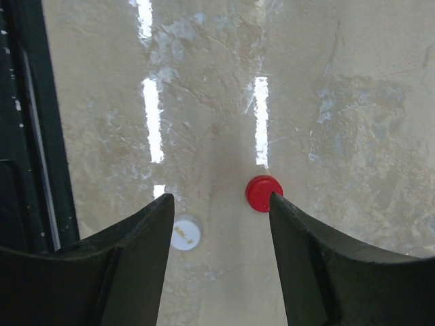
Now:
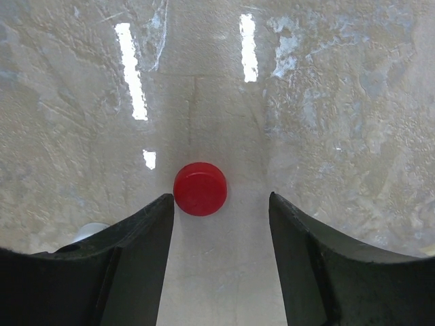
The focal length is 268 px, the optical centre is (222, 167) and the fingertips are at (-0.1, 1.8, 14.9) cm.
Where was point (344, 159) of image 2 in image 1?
[362, 181]
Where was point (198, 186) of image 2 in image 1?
[264, 190]
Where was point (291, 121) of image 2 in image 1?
[327, 152]
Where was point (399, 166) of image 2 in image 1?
[401, 188]
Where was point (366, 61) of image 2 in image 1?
[375, 117]
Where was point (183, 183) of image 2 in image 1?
[255, 187]
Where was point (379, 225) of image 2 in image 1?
[389, 233]
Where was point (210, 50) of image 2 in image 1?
[279, 104]
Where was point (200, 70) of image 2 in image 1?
[272, 116]
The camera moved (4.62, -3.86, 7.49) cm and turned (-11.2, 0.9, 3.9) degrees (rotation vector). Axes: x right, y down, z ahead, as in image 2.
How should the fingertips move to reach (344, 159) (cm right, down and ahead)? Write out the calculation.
Match in image 1: (362, 181)
Lens distortion: small
Corrected for the turn = (362, 181) rotated by (11.2, -0.9, -3.9) degrees = (357, 119)
Disparity in y = 119 - 159 = -40 px
Pixels from centre = 119 - 167 = -48 px
Depth = (focal length * move down - pixels from centre * move ahead) / disparity = (268 * (-3.86) - (-48) * 7.49) / (-40) = (-1034.48 - (-359.52)) / (-40) = -674.96 / (-40) = 16.9 cm
Right of the camera = (x - centre x) * depth / focal length = (344 - 222) * 16.9 / 268 = 7.7 cm
Down from the camera = (y - centre y) * depth / focal length = (159 - 167) * 16.9 / 268 = -0.5 cm
Offset = (right, down, depth) - fingertips = (7.7, -0.5, 16.9) - (-0.1, 1.8, 14.9) = (7.8, -2.3, 2.0) cm
Would the fingertips close on that exact spot? no
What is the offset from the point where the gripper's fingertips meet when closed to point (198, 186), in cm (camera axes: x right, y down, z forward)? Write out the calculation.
Match in image 1: (264, 190)
Lens distortion: small
Corrected for the turn = (264, 190) rotated by (11.2, -0.9, -3.9) degrees = (260, 135)
Disparity in x = 260 - 198 = 62 px
Pixels from centre = 260 - 222 = 38 px
Depth = (focal length * move right - pixels from centre * move ahead) / disparity = (268 * 4.62 - 38 * 7.49) / 62 = (1238.16 - 284.62) / 62 = 953.54 / 62 = 15.4 cm
Right of the camera = (x - centre x) * depth / focal length = (198 - 222) * 15.4 / 268 = -1.4 cm
Down from the camera = (y - centre y) * depth / focal length = (186 - 167) * 15.4 / 268 = 1.1 cm
Offset = (right, down, depth) - fingertips = (-1.4, 1.1, 15.4) - (-0.1, 1.8, 14.9) = (-1.3, -0.7, 0.5) cm
Would the fingertips close on that exact spot? maybe
